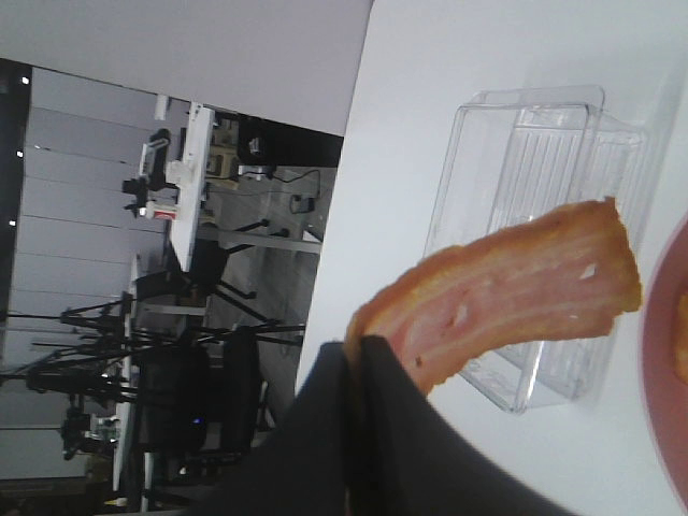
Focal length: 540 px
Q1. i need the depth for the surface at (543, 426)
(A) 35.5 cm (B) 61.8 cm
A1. (A)

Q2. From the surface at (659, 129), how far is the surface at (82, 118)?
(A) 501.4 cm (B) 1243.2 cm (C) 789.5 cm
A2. (A)

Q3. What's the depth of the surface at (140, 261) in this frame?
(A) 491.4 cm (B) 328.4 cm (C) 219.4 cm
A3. (A)

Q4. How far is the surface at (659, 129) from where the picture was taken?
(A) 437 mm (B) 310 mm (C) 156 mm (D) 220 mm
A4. (B)

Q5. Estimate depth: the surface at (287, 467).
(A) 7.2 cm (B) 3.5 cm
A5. (A)

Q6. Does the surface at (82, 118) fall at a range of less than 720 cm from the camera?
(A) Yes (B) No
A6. (A)

